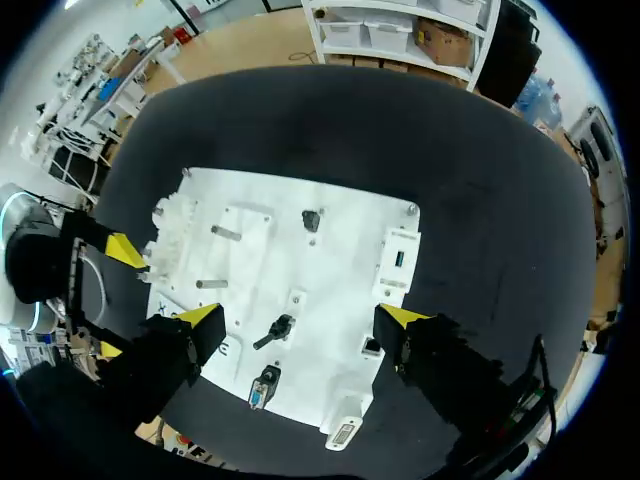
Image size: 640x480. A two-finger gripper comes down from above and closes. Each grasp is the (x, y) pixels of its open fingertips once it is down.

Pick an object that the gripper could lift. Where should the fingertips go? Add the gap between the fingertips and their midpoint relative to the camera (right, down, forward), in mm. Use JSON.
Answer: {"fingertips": [[222, 264], [241, 184]], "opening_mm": 86, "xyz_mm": [-79, -12, 205]}

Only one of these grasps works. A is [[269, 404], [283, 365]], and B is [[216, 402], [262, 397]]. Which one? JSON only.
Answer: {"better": "A", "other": "finger_hits_object"}

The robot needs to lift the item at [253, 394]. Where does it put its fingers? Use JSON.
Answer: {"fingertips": [[252, 377], [289, 389]]}

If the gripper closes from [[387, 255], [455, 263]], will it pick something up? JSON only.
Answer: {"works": false, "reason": "finger_hits_object"}

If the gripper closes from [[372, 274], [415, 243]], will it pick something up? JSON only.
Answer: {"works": false, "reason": "too_narrow"}

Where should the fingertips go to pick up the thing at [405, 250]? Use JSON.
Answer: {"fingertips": [[365, 254], [421, 267]]}

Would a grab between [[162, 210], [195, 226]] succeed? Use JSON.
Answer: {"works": true}

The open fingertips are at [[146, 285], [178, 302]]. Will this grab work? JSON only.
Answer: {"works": false, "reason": "slips"}

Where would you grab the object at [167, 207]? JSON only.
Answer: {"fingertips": [[156, 234], [177, 279]]}

